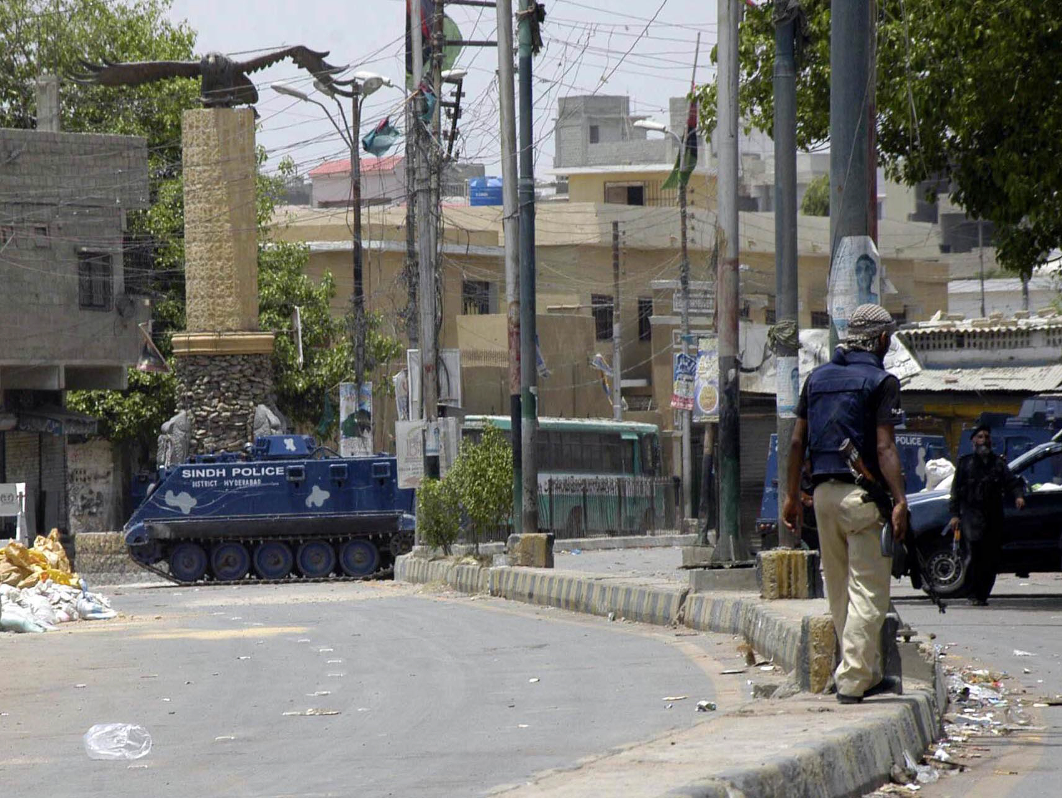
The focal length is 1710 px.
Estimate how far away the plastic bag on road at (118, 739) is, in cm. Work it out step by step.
Endpoints: (83, 741), (152, 741)
Actual size ≈ 36.5 cm
Size in the image = 152 - 83 = 69 px
Depth = focal length · actual size / size in the image = 1710 · 36.5 / 69 = 904.6 cm
